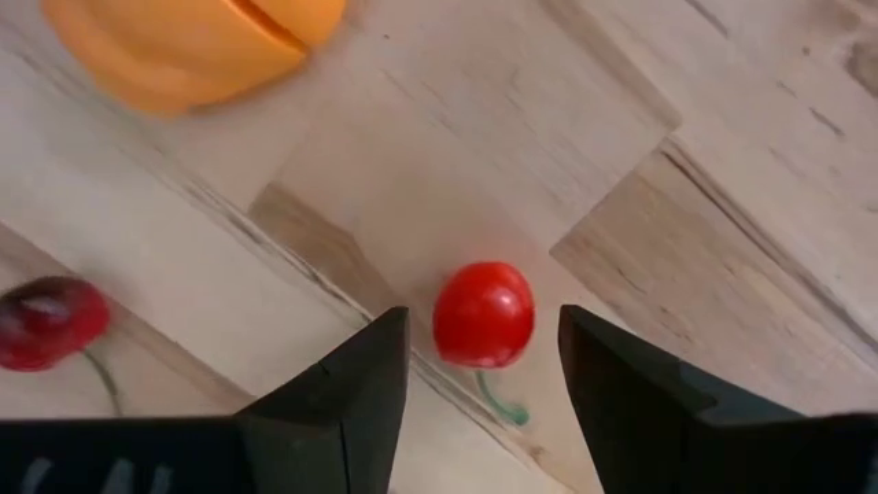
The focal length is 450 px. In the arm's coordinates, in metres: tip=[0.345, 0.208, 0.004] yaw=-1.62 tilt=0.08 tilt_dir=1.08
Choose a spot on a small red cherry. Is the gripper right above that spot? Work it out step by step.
Small red cherry: at (483, 314)
Spot straight below the gripper: (490, 324)
Gap right in the picture ≈ -0.002 m
Gap up in the picture ≈ 0.007 m
Picture right, in the arm's axes = (cos(yaw), sin(yaw)) = (cos(-1.62), sin(-1.62)) = (-0.049, -0.999)
Picture up, in the arm's axes = (-sin(yaw), cos(yaw)) = (0.999, -0.049)
Move = gap right * picture right + gap up * picture up = -0.002 * (-0.049, -0.999) + 0.007 * (0.999, -0.049) = (0.007, 0.002) m
Goal = tip + move = (0.345, 0.208) + (0.007, 0.002) = (0.352, 0.210) m
Distance to move = sqrt(0.007^2 + 0.002^2) = 0.007 m
Lined up (within 0.02 m)? 0.007 < 0.02, so yes
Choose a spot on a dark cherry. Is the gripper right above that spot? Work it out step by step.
Dark cherry: at (50, 323)
Spot straight below the gripper: (490, 324)
Gap right in the picture ≈ -0.101 m
Gap up in the picture ≈ 0.004 m
Picture right, in the arm's axes = (cos(yaw), sin(yaw)) = (cos(-1.62), sin(-1.62)) = (-0.049, -0.999)
Picture up, in the arm's axes = (-sin(yaw), cos(yaw)) = (0.999, -0.049)
Move = gap right * picture right + gap up * picture up = -0.101 * (-0.049, -0.999) + 0.004 * (0.999, -0.049) = (0.009, 0.101) m
Goal = tip + move = (0.345, 0.208) + (0.009, 0.101) = (0.354, 0.309) m
Distance to move = sqrt(0.009^2 + 0.101^2) = 0.101 m
Lined up (within 0.02 m)? 0.101 >= 0.02, so no
